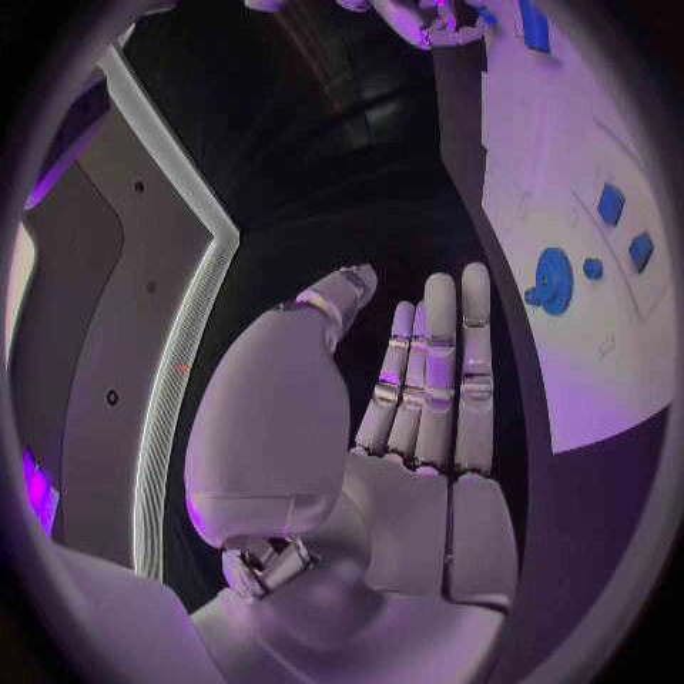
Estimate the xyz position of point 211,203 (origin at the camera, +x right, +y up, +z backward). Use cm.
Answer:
(-116.1, 98.2, -129.3)

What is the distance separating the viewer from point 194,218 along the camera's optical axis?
1172 millimetres

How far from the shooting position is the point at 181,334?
114.4cm

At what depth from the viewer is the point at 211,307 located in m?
1.347

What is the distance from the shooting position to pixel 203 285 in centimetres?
128.3

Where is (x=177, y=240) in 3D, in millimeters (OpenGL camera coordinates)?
(-1268, 627, -1068)

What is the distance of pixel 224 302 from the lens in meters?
1.251

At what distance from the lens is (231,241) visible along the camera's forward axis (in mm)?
1492

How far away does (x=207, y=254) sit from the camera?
1305 mm

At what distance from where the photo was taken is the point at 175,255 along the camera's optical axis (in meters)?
1.076

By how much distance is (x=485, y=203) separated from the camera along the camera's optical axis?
296 millimetres
